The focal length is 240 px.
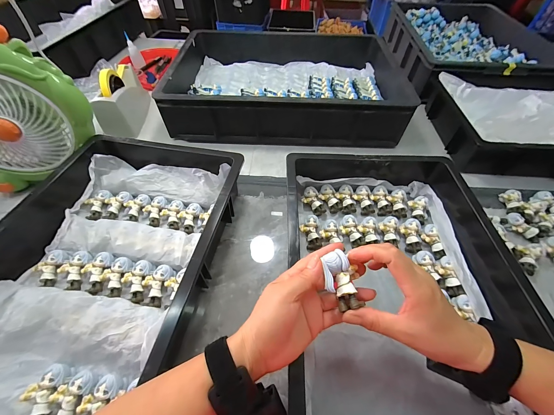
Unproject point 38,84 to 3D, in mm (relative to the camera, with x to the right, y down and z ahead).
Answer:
(-372, -192, 373)

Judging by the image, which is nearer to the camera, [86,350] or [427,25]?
[86,350]

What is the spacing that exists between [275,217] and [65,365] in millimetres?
359

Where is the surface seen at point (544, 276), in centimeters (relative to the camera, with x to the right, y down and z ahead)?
(43.6, 11.2, 39.0)

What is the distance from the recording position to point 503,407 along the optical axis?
0.278 meters

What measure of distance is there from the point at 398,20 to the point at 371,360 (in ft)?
3.452

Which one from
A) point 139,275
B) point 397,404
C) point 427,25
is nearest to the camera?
point 397,404

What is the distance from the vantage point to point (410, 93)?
528 mm

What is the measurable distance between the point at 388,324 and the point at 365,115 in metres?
0.447

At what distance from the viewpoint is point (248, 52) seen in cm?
76.6

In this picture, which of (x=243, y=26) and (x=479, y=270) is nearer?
(x=479, y=270)

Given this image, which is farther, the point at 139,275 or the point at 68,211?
the point at 68,211

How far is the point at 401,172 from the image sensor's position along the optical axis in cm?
52.7

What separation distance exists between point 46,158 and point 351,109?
0.628 meters

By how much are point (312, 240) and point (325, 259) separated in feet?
0.520

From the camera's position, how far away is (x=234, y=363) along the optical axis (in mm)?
201

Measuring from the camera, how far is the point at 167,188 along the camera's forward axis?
0.459m

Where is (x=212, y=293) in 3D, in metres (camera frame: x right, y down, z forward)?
(-0.101, 0.135, 0.375)

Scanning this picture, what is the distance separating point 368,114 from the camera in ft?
1.736

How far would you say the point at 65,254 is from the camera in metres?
0.383

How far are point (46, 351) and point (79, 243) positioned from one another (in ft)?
0.503

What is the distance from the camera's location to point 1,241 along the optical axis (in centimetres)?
34.7

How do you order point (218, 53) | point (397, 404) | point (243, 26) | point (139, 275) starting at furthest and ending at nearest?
point (243, 26) > point (218, 53) > point (139, 275) > point (397, 404)
